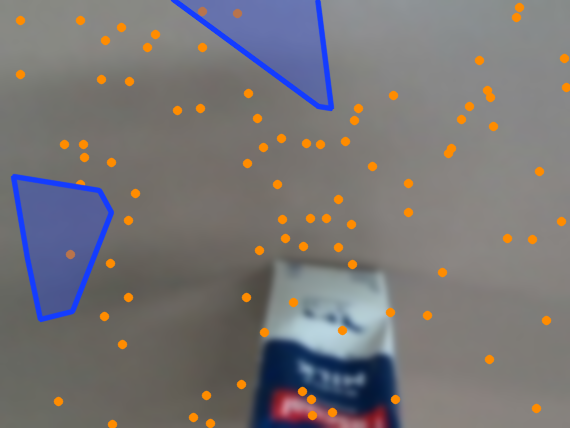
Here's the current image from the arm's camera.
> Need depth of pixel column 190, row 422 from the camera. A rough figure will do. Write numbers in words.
Fifty centimetres
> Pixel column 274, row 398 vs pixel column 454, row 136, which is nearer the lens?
Pixel column 274, row 398
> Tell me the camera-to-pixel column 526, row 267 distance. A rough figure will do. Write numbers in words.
Forty-five centimetres
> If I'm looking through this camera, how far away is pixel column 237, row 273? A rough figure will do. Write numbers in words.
Forty-six centimetres
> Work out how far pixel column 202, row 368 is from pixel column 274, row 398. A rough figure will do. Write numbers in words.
Nineteen centimetres
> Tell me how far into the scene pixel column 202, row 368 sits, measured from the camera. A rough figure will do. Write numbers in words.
Forty-eight centimetres
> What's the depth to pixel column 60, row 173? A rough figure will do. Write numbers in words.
Forty-four centimetres
